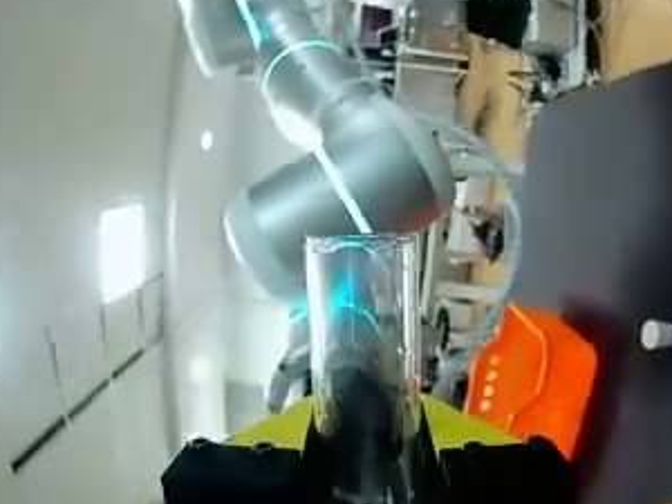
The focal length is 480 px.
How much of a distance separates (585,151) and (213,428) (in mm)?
5710

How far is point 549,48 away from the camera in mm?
1827

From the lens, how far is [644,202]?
0.353m

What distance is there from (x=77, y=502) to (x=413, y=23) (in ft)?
15.414

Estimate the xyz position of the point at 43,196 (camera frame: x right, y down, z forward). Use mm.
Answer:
(-1564, -272, 2183)

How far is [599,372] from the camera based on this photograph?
40.7cm

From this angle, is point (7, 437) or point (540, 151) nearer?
point (540, 151)

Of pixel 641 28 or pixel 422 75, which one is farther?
pixel 422 75

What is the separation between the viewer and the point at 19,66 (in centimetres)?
177.5

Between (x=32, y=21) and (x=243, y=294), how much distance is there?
4.131 meters

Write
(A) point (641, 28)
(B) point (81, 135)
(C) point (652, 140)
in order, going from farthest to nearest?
1. (B) point (81, 135)
2. (A) point (641, 28)
3. (C) point (652, 140)

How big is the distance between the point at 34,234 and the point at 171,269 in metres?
1.806

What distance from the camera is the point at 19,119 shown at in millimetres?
1869

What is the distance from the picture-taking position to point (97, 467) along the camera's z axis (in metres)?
2.757

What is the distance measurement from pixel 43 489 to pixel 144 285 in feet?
6.058

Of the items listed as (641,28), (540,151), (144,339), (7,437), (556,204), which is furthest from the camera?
(144,339)

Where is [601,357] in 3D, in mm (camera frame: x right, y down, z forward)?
(258, 108, 408)

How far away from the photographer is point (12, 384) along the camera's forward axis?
193.8cm

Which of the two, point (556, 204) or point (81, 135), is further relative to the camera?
point (81, 135)

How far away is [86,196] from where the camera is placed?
103.15 inches

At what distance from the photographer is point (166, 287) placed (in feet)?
12.886

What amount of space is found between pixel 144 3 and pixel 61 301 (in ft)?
6.966

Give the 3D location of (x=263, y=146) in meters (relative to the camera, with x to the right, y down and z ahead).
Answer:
(-0.823, -1.172, 5.212)
